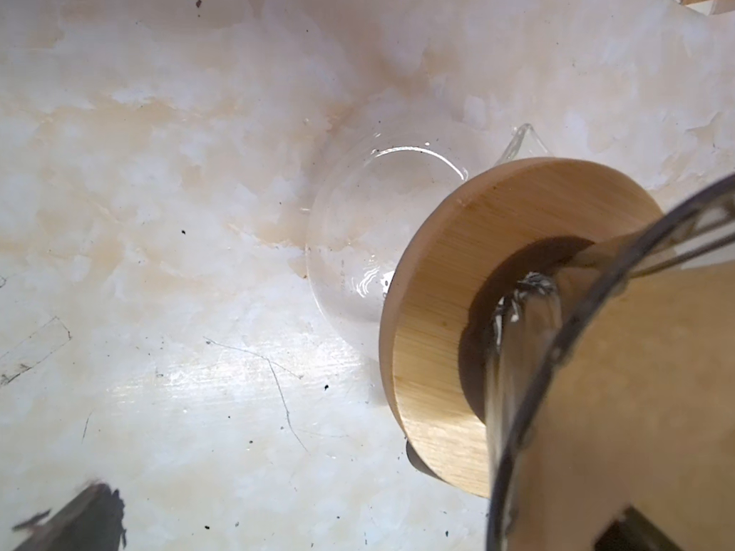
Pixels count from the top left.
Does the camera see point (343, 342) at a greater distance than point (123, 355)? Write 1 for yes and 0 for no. 1
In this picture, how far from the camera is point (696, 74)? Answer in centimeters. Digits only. 28.9
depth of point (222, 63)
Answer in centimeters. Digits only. 20.7
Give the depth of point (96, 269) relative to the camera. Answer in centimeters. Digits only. 21.3
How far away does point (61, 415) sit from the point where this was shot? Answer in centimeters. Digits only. 22.6
